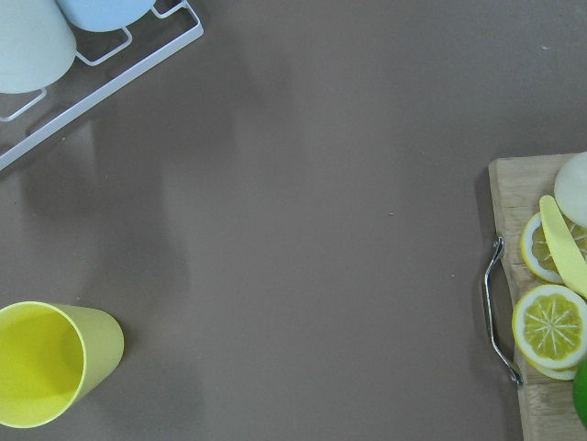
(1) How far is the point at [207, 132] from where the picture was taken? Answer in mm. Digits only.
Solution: 364
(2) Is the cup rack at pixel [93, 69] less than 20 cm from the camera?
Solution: No
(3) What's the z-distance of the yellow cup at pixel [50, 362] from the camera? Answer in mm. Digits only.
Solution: 322
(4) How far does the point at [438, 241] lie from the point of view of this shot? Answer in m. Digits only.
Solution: 0.347
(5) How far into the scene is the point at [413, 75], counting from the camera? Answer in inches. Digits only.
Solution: 14.4
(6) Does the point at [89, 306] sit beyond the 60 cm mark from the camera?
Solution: No
